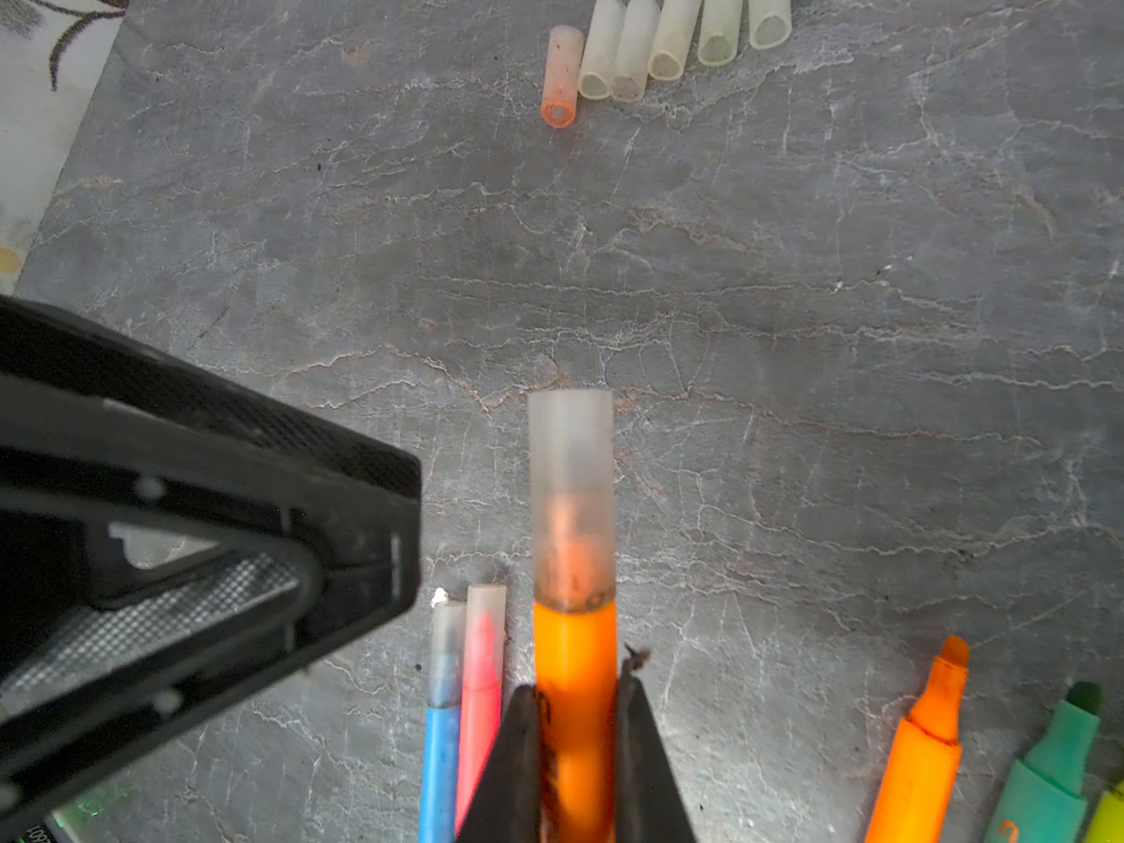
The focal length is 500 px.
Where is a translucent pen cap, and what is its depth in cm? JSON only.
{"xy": [568, 415], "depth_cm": 8.5}
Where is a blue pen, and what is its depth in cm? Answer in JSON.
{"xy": [449, 614], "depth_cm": 20.1}
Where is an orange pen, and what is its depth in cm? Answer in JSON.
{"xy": [905, 830], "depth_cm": 14.0}
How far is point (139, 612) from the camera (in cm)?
9.8
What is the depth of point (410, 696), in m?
0.214
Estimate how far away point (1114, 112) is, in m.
0.156
